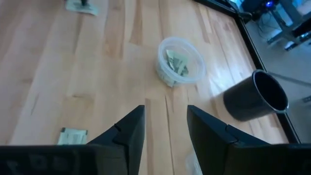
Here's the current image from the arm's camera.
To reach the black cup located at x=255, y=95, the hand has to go right.
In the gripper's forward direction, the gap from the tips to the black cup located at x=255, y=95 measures 7 in.
